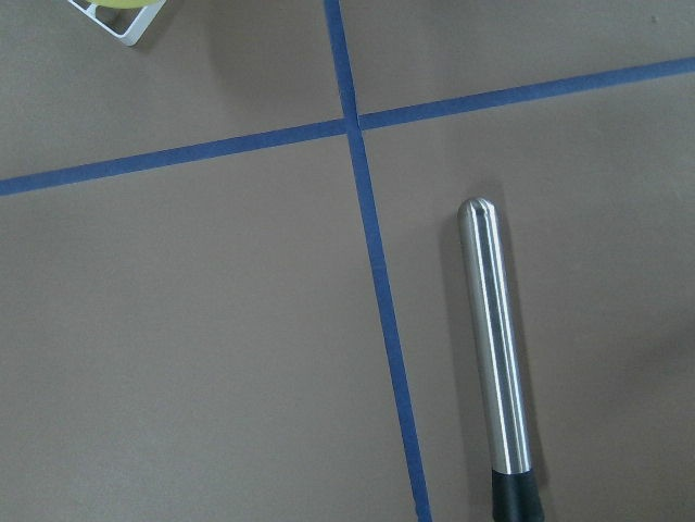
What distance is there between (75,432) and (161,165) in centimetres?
18.2

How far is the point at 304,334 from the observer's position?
33.0 cm

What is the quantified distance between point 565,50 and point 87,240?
330 millimetres

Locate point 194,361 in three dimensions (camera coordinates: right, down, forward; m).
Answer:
(-0.100, 0.063, 0.329)

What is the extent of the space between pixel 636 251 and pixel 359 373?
20.0 centimetres

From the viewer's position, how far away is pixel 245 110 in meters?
0.321

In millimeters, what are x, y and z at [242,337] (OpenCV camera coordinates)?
(-69, 48, 329)

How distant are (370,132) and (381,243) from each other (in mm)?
71

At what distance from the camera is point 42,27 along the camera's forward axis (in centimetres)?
31.4

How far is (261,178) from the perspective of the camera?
0.324 metres

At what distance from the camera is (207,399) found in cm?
33.1

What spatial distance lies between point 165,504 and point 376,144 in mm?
274

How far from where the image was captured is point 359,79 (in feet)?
1.057

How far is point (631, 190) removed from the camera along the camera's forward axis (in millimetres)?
332

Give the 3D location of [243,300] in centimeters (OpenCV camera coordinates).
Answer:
(-6.8, 2.4, 32.8)

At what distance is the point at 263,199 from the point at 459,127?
0.442 feet

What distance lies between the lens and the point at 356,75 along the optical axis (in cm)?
32.2

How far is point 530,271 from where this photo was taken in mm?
333
